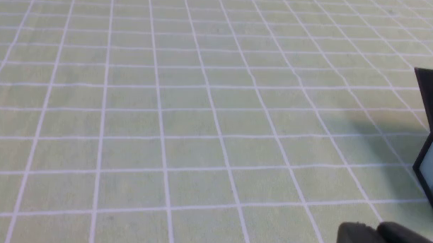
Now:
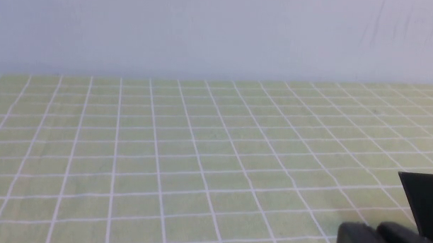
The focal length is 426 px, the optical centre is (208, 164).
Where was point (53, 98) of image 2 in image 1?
out of view
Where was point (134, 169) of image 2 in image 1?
[129, 61]
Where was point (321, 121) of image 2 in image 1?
[333, 20]
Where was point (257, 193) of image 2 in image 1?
[260, 90]
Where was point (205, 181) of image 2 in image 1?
[206, 77]
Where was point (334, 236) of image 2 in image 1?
[339, 135]
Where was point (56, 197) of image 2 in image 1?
[47, 85]
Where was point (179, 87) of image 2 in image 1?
out of view
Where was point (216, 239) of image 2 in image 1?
[216, 134]
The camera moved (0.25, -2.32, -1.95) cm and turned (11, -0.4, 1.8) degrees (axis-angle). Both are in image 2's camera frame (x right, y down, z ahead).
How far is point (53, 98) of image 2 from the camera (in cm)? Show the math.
In image 1: out of view, so can't triangulate
Depth ~ 63.1 cm
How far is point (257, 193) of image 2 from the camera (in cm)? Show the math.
In image 1: (260, 90)
Lens distortion: small
With the camera's turn undone = (260, 90) rotated by (-11, 0.4, -1.8) degrees = (261, 171)
Disparity in y = 171 - 193 = -22 px
Pixels from centre = 171 - 164 = 7 px
Depth = (focal length * move down - pixels from centre * move ahead) / disparity = (426 * (-2.32) - 7 * (-1.95)) / (-22) = (-988.32 - (-13.65)) / (-22) = -974.67 / (-22) = 44.3 cm
